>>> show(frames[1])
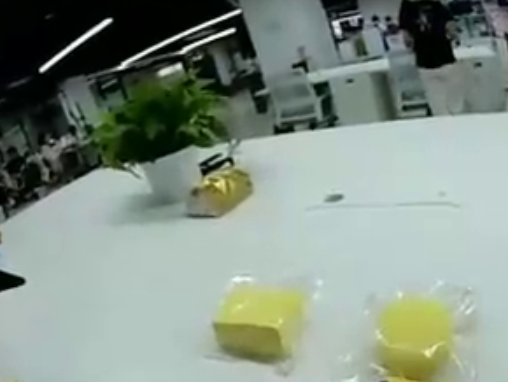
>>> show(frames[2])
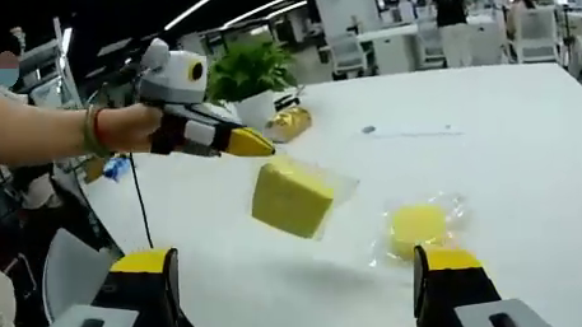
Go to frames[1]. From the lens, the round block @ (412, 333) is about 274 mm away.
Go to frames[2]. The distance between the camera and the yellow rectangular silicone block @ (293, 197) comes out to 275 mm.
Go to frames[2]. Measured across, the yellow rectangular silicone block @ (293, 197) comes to 81 mm.
